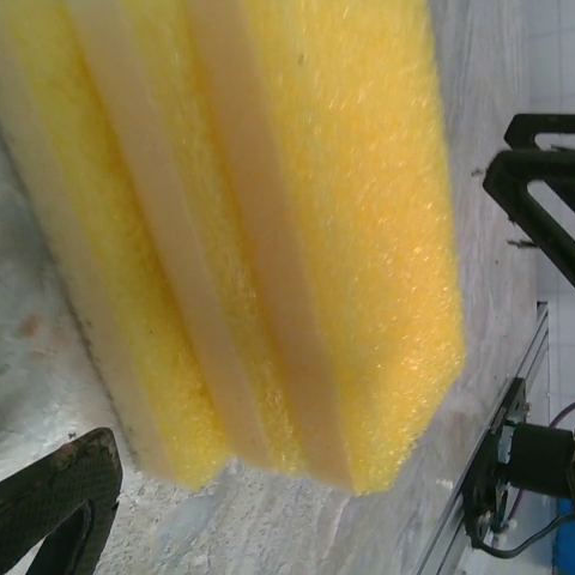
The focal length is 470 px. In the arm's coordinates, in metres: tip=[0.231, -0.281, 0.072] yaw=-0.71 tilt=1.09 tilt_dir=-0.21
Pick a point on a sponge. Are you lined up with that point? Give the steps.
Sponge: pixel (22, 41)
Going straight down, the gripper lands at: (229, 425)
Gap right in the image ≈ -0.033 m
Gap up in the image ≈ 0.083 m
Image right, in the arm's axes = (cos(yaw), sin(yaw)) = (cos(-0.71), sin(-0.71)) = (0.758, -0.652)
Image up, in the arm's axes = (-sin(yaw), cos(yaw)) = (0.652, 0.758)
Move = gap right · image right + gap up · image up = -0.033 · (0.758, -0.652) + 0.083 · (0.652, 0.758) = (0.029, 0.084) m
Target = tip + move = (0.231, -0.281) + (0.029, 0.084) = (0.260, -0.197) m
Length of the move = √(0.029² + 0.084²) = 0.089 m
Lined up (within 0.02 m)? 0.089 ≥ 0.02, so no
